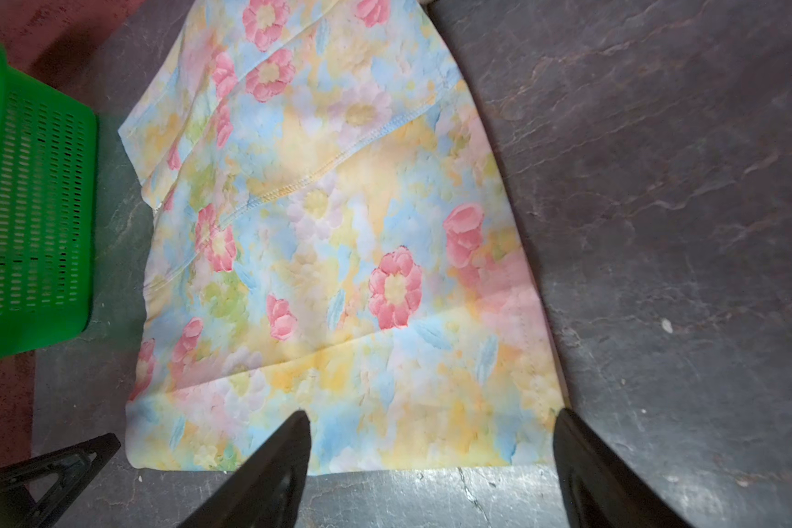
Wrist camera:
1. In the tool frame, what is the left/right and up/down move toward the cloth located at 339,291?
Left: 2.4 inches; down: 1.5 inches
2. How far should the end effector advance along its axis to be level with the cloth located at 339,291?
5.0 inches
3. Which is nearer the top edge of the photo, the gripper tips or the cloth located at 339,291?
The cloth located at 339,291
